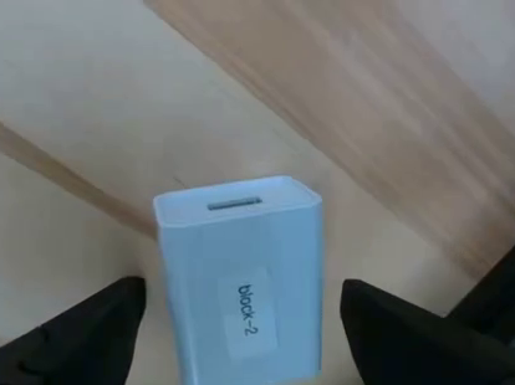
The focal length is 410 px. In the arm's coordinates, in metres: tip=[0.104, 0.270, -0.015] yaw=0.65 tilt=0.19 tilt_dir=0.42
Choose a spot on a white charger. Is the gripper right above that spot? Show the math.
White charger: at (243, 288)
Going straight down, the gripper lands at: (243, 295)
Gap right in the picture ≈ -0.006 m
Gap up in the picture ≈ 0.015 m
Picture right, in the arm's axes = (cos(yaw), sin(yaw)) = (cos(0.65), sin(0.65)) = (0.796, 0.605)
Picture up, in the arm's axes = (-sin(yaw), cos(yaw)) = (-0.605, 0.796)
Move = gap right * picture right + gap up * picture up = -0.006 * (0.796, 0.605) + 0.015 * (-0.605, 0.796) = (-0.014, 0.008) m
Target = tip + move = (0.104, 0.270) + (-0.014, 0.008) = (0.090, 0.278) m
Length of the move = sqrt((-0.014)^2 + 0.008^2) = 0.016 m
Lined up (within 0.02 m)? 0.016 < 0.02, so yes
